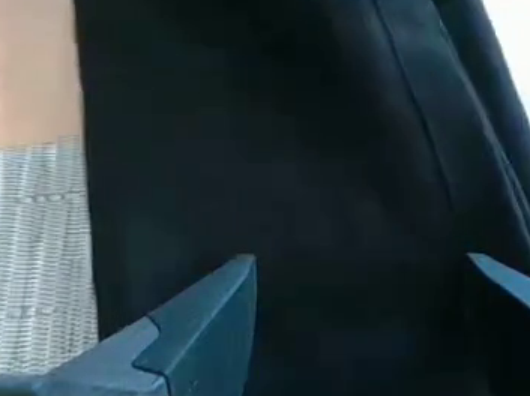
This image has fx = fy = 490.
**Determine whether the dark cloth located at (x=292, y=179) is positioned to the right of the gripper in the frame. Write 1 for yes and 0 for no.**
0

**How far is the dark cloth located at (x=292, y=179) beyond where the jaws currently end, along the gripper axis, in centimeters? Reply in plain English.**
Along the gripper's pointing direction, the dark cloth located at (x=292, y=179) lies ahead of the fingertips by 2.8 cm.

